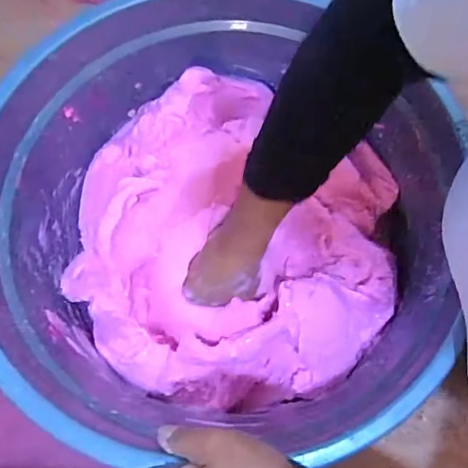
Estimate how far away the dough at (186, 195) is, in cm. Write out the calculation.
Opposite edges: (229, 76), (229, 411)
Actual size ≈ 32.8 cm
Size in the image = 411 - 76 = 335 px
Focal length ≈ 490 px
Distance from the camera = focal length × actual size / size in the image = 490 × 32.8 / 335 = 48.0 cm
